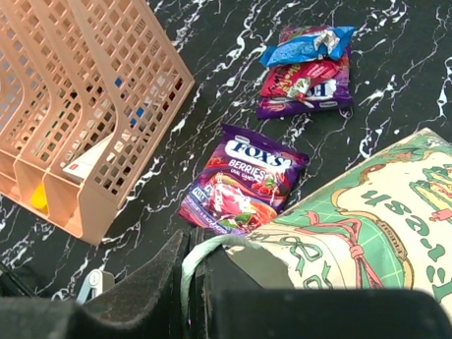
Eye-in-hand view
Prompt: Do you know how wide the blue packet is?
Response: ~3.6 centimetres

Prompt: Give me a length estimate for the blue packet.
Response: ~11.2 centimetres

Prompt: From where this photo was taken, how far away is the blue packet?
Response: ~48.6 centimetres

